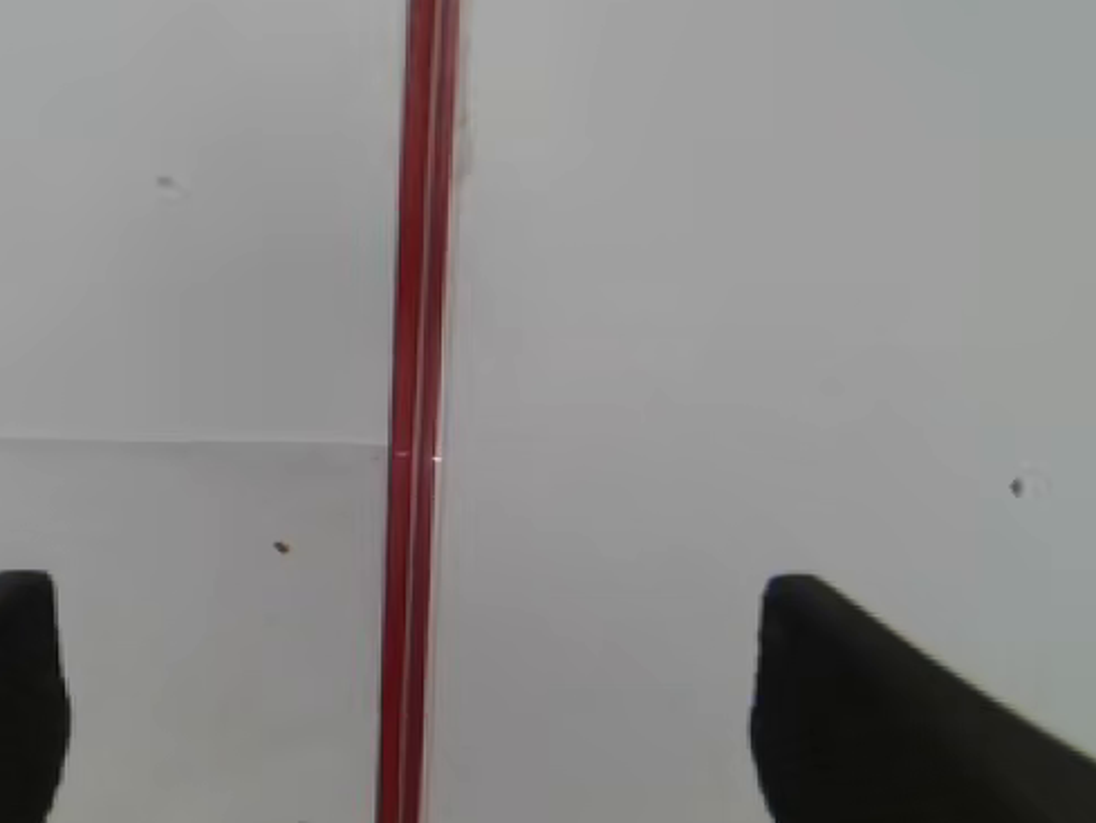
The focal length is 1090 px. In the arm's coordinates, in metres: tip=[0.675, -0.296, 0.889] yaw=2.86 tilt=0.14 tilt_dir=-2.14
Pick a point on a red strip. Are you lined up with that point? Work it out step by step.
Red strip: at (420, 411)
Where the gripper would land: (384, 379)
Offset right in the image: about 0.008 m
Offset up in the image: about -0.007 m
Image right, in the arm's axes = (cos(yaw), sin(yaw)) = (cos(2.86), sin(2.86)) = (-0.961, 0.278)
Image up, in the arm's axes = (-sin(yaw), cos(yaw)) = (-0.278, -0.961)
Move = offset right * image right + offset up * image up = 0.008 * (-0.961, 0.278) + (-0.007) * (-0.278, -0.961) = (-0.006, 0.009) m
Target = tip + move = (0.675, -0.296) + (-0.006, 0.009) = (0.669, -0.287) m
Distance to move = sqrt((-0.006)^2 + 0.009^2) = 0.011 m
Lined up (within 0.02 m)? 0.011 < 0.02, so yes
